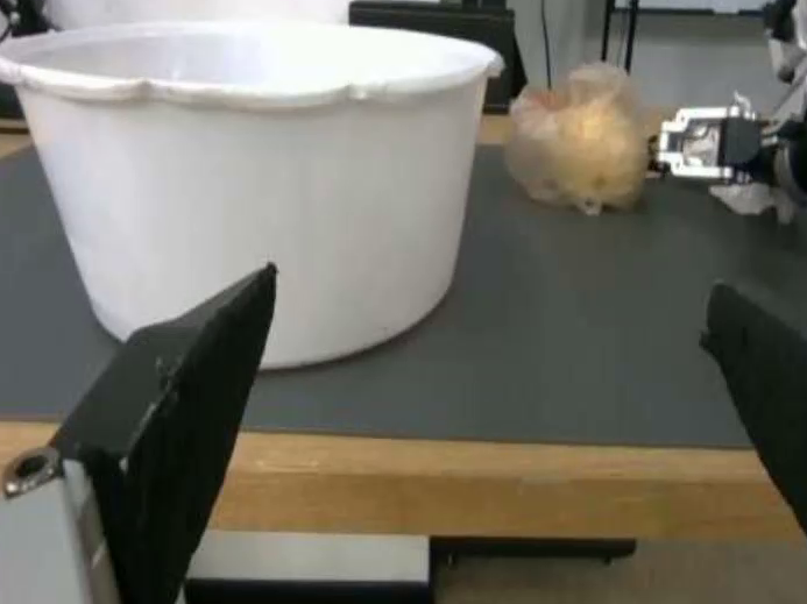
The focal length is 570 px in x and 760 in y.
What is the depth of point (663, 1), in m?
2.77
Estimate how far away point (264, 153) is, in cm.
18.8
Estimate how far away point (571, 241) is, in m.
0.36
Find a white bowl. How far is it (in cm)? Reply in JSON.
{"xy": [212, 151], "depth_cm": 18.5}
